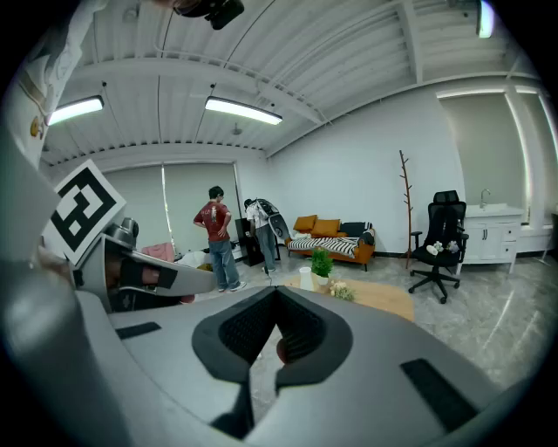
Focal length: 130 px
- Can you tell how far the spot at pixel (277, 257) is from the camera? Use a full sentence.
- The distance between the lens and the spot at pixel (277, 257) is 2.81 m.
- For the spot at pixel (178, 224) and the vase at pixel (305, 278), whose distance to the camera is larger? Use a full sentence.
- Comparing how far the spot at pixel (178, 224) and the vase at pixel (305, 278) are from the camera, the farther is the spot at pixel (178, 224).
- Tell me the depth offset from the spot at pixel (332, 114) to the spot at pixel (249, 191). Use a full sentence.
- The depth of the spot at pixel (249, 191) minus the depth of the spot at pixel (332, 114) comes out to 1.40 m.
